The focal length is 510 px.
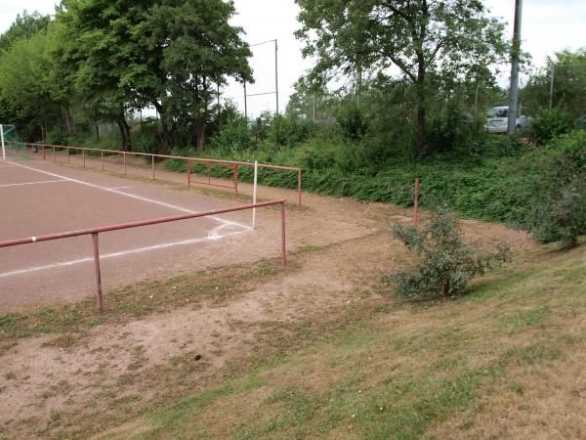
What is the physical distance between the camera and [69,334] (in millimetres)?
5504

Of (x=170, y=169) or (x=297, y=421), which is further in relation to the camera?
(x=170, y=169)

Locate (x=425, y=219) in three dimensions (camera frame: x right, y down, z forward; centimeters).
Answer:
(292, -1, 1116)

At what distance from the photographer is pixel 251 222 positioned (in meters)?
11.6

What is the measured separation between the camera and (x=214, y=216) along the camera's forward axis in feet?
40.3

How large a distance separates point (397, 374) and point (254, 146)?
19.2 meters

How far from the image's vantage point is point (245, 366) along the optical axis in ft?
15.8

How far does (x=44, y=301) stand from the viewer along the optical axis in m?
6.50

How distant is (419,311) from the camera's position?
568cm

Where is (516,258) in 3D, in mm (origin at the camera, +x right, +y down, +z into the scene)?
(3426, 592, 7766)

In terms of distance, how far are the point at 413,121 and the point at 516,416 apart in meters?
13.7

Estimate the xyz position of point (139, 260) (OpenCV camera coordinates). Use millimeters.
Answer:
(-2554, 673, 8398)

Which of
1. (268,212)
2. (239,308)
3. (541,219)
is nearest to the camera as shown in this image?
(239,308)

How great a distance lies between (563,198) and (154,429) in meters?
6.60

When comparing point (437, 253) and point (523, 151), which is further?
point (523, 151)

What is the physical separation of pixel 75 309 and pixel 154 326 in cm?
121

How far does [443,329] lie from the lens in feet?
14.4

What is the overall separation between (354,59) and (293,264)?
782cm

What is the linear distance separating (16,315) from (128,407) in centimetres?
270

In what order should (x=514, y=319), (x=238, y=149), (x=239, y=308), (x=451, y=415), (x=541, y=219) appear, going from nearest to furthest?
(x=451, y=415)
(x=514, y=319)
(x=239, y=308)
(x=541, y=219)
(x=238, y=149)

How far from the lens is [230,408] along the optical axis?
12.3 feet

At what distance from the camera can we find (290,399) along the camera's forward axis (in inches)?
144

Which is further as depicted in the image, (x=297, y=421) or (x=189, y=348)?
(x=189, y=348)
